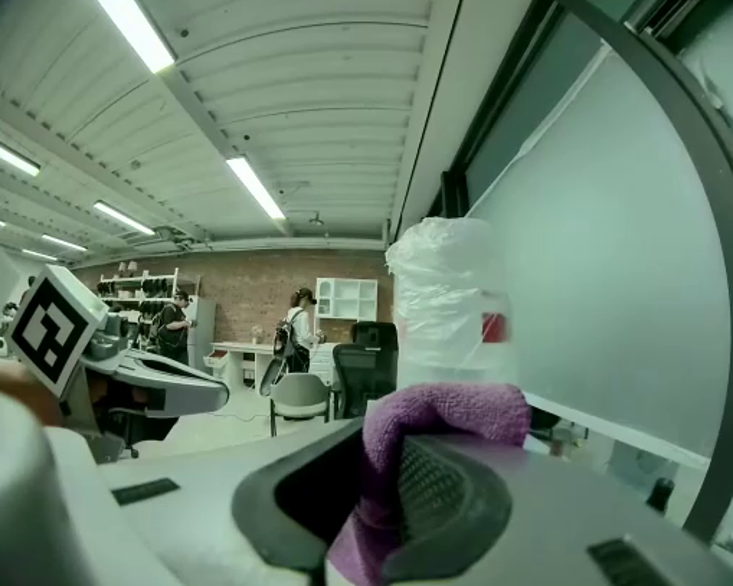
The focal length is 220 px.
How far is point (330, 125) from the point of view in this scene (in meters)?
1.734

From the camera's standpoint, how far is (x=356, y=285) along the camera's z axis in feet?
11.389

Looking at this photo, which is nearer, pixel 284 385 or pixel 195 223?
pixel 284 385

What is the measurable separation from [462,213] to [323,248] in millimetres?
2489

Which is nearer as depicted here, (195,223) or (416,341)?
(416,341)

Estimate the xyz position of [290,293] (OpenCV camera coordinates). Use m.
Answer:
(-1.291, -0.008, 3.620)

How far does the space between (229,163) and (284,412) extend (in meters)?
2.153

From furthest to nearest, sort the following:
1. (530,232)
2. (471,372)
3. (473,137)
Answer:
(473,137) > (530,232) > (471,372)

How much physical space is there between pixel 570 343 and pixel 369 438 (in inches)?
35.65

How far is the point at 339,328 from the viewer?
3.371 m

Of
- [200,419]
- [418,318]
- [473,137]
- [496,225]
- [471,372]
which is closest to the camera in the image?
[471,372]

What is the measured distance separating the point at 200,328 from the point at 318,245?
95.52 inches

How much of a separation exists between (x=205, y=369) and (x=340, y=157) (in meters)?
3.718

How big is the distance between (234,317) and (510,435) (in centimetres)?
424.3

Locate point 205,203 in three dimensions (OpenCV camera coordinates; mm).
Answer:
(-2400, -1352, 2789)

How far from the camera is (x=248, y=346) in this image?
3.205 meters

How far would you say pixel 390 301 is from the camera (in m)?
3.542

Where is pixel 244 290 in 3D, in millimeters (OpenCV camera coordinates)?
(-2167, -72, 3638)

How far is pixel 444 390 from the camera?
0.254ft

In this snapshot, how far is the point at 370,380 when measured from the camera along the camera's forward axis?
52.46 inches

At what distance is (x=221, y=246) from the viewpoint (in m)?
3.581

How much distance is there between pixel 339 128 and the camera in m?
1.772
